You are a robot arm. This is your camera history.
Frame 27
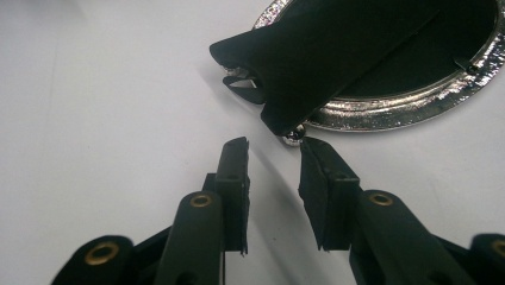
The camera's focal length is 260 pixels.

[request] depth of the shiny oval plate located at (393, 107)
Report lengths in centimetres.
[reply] 13 cm
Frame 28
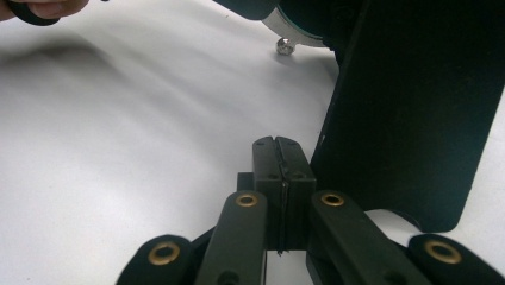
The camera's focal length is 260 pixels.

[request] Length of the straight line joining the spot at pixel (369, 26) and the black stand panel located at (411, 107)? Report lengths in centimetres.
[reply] 3 cm
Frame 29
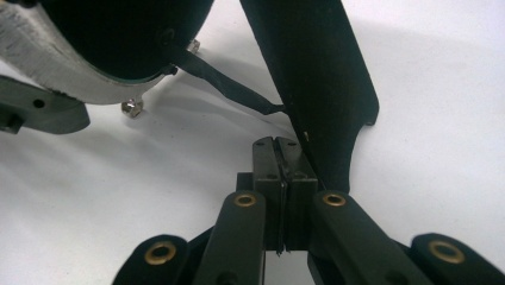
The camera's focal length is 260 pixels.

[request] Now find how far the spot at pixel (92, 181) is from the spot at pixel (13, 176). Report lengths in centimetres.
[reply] 4 cm
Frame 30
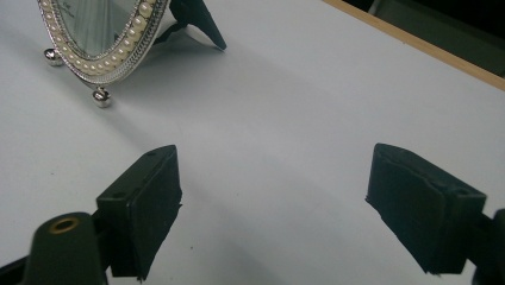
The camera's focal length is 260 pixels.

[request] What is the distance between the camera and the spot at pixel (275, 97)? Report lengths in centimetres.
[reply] 22 cm
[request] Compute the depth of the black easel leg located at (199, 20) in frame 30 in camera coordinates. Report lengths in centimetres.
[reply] 22 cm
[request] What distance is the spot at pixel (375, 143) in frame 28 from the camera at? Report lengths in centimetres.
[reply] 10 cm
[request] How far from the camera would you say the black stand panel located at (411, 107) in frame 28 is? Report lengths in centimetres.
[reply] 10 cm
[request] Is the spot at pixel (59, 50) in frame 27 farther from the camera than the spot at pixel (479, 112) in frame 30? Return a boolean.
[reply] false
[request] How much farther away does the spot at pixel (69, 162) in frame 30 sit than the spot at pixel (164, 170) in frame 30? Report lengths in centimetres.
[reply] 7 cm
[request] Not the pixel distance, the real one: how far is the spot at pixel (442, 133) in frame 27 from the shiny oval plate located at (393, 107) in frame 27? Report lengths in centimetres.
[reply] 3 cm
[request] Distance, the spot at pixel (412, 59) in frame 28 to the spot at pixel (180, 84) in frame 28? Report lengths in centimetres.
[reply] 12 cm
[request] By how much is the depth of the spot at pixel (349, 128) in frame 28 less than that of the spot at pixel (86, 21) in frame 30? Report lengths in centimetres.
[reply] 7 cm
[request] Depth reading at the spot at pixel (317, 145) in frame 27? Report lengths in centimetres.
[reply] 9 cm
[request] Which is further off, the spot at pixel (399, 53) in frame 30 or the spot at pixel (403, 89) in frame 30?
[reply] the spot at pixel (399, 53) in frame 30
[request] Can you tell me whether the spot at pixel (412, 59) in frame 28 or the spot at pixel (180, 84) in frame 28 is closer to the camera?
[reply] the spot at pixel (412, 59) in frame 28
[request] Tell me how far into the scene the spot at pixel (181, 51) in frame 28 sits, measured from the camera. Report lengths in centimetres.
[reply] 18 cm
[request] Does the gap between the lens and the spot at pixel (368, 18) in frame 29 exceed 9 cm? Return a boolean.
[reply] true
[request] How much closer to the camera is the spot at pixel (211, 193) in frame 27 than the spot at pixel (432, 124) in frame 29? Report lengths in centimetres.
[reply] 6 cm
